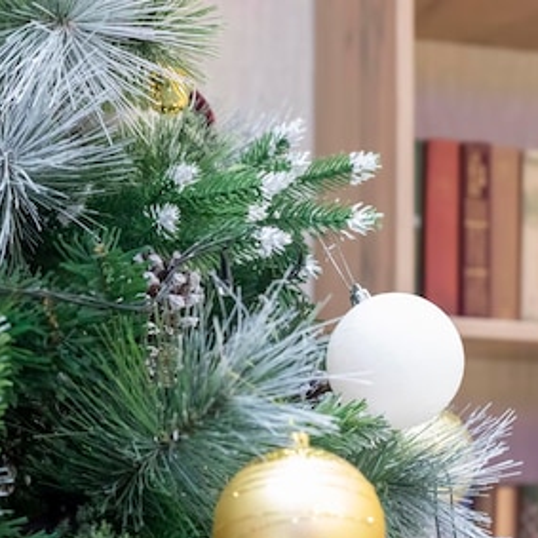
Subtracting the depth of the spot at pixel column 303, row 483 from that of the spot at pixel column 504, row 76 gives 1047 mm.
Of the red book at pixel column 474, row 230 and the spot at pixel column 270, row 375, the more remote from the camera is the red book at pixel column 474, row 230.
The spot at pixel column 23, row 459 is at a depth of 1143 mm.
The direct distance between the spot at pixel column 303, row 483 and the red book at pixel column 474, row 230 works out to 895 mm.
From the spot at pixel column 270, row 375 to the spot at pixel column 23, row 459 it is 186 mm.
